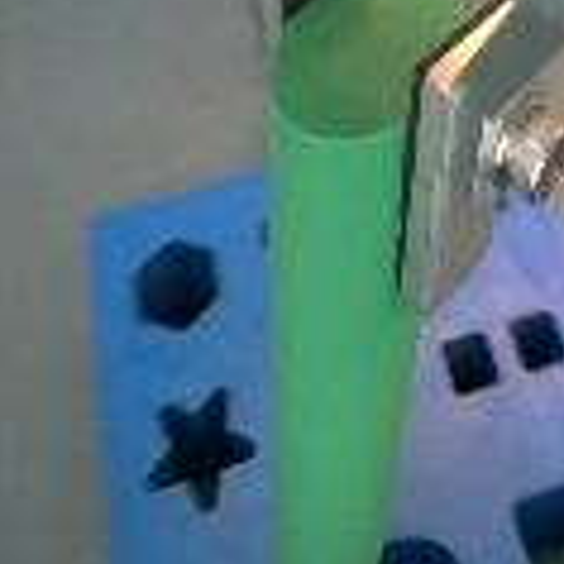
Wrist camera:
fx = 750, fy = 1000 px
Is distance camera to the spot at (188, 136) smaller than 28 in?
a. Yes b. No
a.
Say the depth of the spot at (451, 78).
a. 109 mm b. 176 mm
a.
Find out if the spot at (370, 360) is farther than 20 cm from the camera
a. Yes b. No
b.
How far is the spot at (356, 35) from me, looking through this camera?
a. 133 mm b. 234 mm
a.
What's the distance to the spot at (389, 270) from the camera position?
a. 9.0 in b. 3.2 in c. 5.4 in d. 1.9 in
c.
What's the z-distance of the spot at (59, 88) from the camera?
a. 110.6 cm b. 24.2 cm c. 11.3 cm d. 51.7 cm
d.
